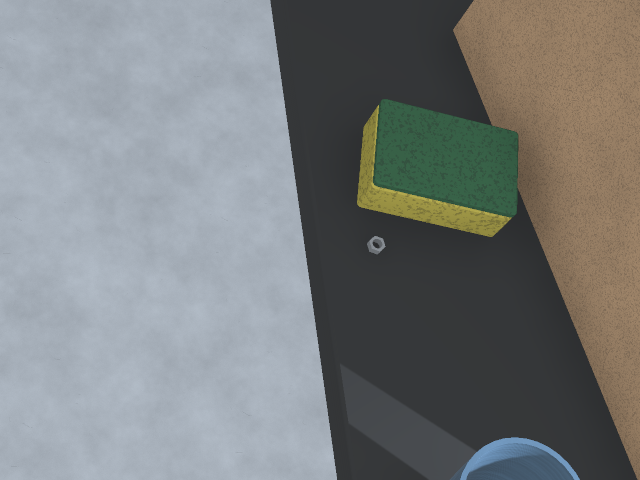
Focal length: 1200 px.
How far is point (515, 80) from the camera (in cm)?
79.8
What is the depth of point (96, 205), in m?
1.629
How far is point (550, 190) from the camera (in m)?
0.784
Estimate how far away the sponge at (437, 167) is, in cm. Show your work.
Real size ≈ 10.2 cm
Edges: (362, 150), (517, 186)
Size in the image = sqrt((517 - 362)^2 + (186 - 150)^2) = 159 px
Distance = focal length * real size / size in the image = 1200 * 10.2 / 159 = 77.0 cm
